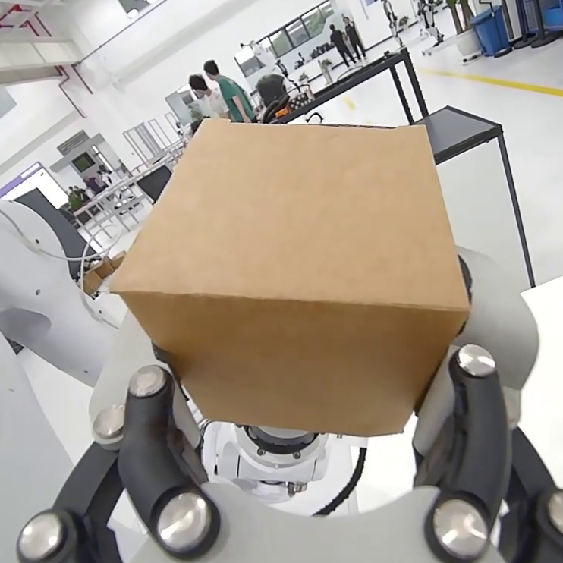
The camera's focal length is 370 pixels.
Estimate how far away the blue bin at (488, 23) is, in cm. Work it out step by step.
Real size ≈ 58.3 cm
Edge pixels: (485, 10), (496, 56)
Size in the image = √((496 − 485)² + (56 − 10)²) = 47 px
Distance = focal length × real size / size in the image = 370 × 58.3 / 47 = 459.0 cm
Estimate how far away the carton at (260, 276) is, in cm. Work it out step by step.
Real size ≈ 7.8 cm
Edge pixels: (118, 272), (464, 283)
Size in the image = √((464 − 118)² + (283 − 272)²) = 346 px
Distance = focal length × real size / size in the image = 370 × 7.8 / 346 = 8.3 cm
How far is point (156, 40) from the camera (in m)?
5.691
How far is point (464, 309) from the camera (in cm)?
7.8
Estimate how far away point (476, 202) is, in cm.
98.9
